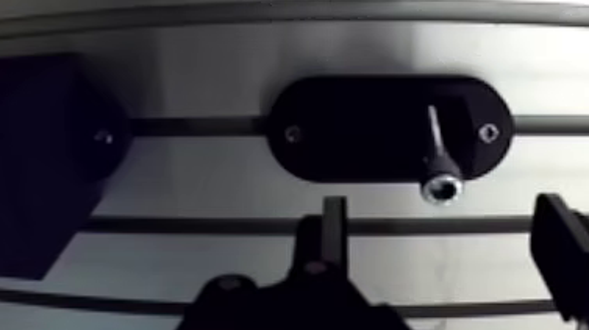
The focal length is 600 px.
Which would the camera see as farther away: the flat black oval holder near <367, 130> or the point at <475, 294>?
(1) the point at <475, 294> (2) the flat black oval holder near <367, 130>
1
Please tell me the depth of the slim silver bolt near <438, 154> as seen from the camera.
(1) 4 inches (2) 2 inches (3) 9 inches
3
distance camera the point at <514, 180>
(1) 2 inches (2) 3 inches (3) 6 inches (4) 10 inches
4
